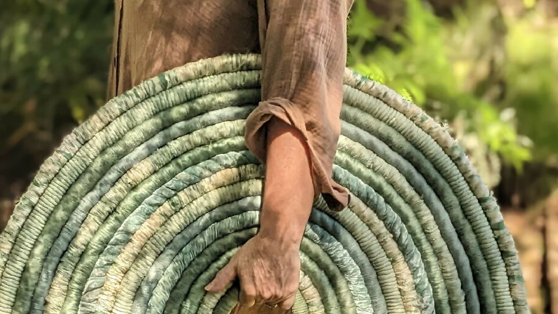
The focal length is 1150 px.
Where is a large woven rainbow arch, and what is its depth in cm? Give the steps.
Position in the image: (197, 205)
Opposite edges: (3, 235), (524, 300)
Span in pixels = √((524 − 3)² + (300 − 235)²) = 525 px
Actual span ≈ 75.7 cm
Distance from the camera = focal length × actual span / span in pixels = 1150 × 75.7 / 525 = 165.8 cm
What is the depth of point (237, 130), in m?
1.66
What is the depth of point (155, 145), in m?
1.66
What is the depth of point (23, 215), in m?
1.65
